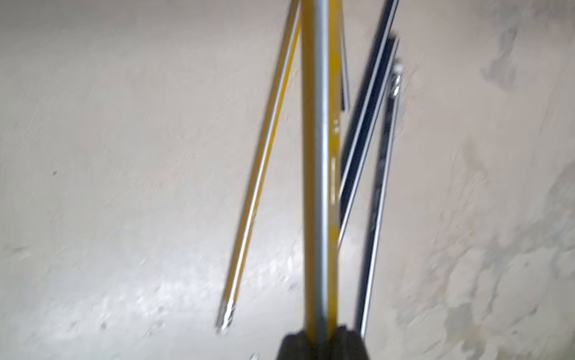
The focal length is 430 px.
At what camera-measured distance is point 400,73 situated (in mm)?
249

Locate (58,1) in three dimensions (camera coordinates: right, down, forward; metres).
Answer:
(-0.107, -0.079, 0.202)

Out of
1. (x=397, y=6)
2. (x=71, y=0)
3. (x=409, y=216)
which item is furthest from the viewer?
(x=409, y=216)

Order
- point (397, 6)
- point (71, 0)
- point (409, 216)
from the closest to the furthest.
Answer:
point (71, 0)
point (397, 6)
point (409, 216)

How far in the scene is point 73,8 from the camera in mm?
204

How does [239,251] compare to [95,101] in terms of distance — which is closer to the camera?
[95,101]

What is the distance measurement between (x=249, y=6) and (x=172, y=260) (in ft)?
0.44

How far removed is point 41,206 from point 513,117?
0.936 feet

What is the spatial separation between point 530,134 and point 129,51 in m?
0.26

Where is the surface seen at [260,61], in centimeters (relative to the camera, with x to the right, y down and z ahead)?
(-1.5, -6.1, 23.0)

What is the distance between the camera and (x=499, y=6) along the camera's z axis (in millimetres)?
260

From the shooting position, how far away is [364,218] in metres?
0.27

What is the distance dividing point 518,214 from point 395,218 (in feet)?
0.33

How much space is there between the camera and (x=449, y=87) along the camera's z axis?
263mm

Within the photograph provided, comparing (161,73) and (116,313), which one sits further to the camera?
(116,313)

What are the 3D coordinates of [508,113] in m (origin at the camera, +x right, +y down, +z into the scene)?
(0.154, -0.043, 0.279)

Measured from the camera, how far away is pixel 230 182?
0.791 feet

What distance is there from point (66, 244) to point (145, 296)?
4.7cm

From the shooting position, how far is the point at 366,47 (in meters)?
0.24

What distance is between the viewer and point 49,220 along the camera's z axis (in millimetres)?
224

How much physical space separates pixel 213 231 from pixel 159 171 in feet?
0.14

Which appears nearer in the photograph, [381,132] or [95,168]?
[95,168]

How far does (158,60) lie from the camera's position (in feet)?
0.72
